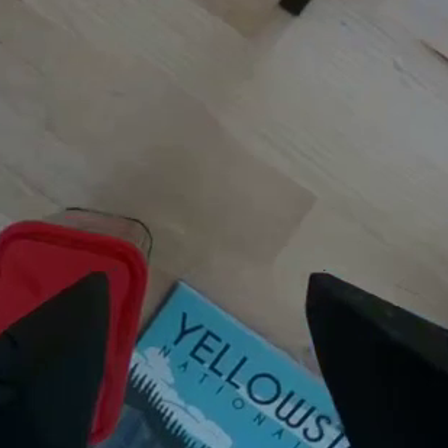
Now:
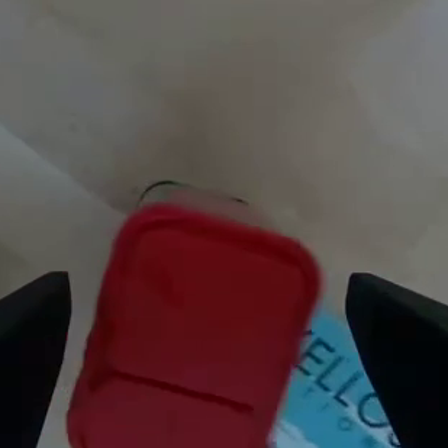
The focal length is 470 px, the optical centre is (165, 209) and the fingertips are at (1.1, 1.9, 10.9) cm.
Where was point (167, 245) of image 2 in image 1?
[27, 251]
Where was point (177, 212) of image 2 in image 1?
[34, 227]
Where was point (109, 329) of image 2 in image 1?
out of view
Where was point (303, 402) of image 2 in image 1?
[200, 385]
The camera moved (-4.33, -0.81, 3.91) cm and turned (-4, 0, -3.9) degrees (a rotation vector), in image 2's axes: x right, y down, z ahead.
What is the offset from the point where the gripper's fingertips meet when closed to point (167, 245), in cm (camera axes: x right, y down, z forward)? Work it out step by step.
In image 1: (27, 251)
Lens distortion: small
Without the rotation = (27, 251) rotated by (4, 0, 3.9) degrees = (26, 209)
Shift in x = 26 - 167 = -141 px
Pixels from centre = 26 - 165 = -139 px
Depth = (focal length * move right - pixels from centre * move ahead) / shift = (470 * (-4.33) - (-139) * 3.91) / (-141) = (-2035.1 - (-543.49)) / (-141) = -1491.61 / (-141) = 10.6 cm
Right of the camera = (x - centre x) * depth / focal length = (167 - 165) * 10.6 / 470 = 0.0 cm
Down from the camera = (y - centre y) * depth / focal length = (245 - 209) * 10.6 / 470 = 0.8 cm
From the fingertips = (right, down, depth) - fingertips = (0.0, 0.8, 10.6) - (1.1, 1.9, 10.9) = (-1.1, -1.1, -0.3) cm
Between the fingers? maybe
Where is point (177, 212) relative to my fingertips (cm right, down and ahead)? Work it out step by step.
In image 1: (34, 227)
Lens distortion: small
Without the rotation = (34, 227) rotated by (4, 0, 3.9) degrees = (34, 185)
Shift in x = 34 - 177 = -143 px
Pixels from centre = 34 - 165 = -131 px
Depth = (focal length * move right - pixels from centre * move ahead) / shift = (470 * (-4.33) - (-131) * 3.91) / (-143) = (-2035.1 - (-512.21)) / (-143) = -1522.89 / (-143) = 10.6 cm
Right of the camera = (x - centre x) * depth / focal length = (177 - 165) * 10.6 / 470 = 0.3 cm
Down from the camera = (y - centre y) * depth / focal length = (212 - 209) * 10.6 / 470 = 0.1 cm
From the fingertips = (right, down, depth) - fingertips = (0.3, 0.1, 10.6) - (1.1, 1.9, 10.9) = (-0.8, -1.8, -0.3) cm
Between the fingers? maybe
